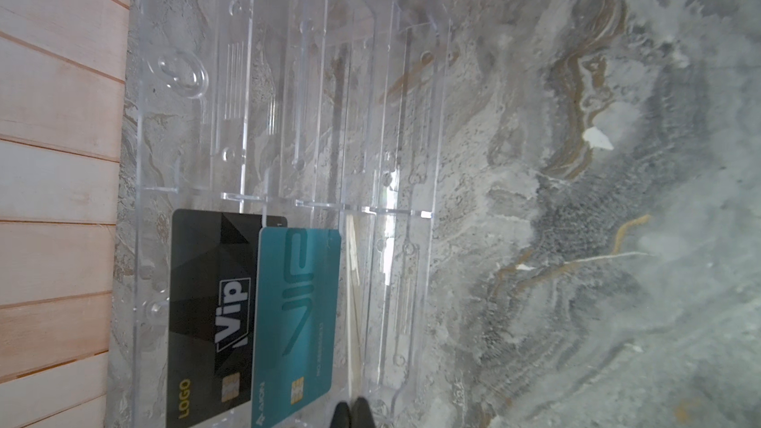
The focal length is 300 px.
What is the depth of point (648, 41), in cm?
13.0
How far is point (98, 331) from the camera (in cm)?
34.2
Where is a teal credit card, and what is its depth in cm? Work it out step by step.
Position in the image: (298, 257)
Edges: (291, 414), (300, 228)
Span in the image = sqrt((300 - 291)^2 + (414 - 228)^2) = 186 px
True span ≈ 8.4 cm
Distance = focal length * true span / span in the image = 300 * 8.4 / 186 = 13.5 cm
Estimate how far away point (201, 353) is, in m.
0.128
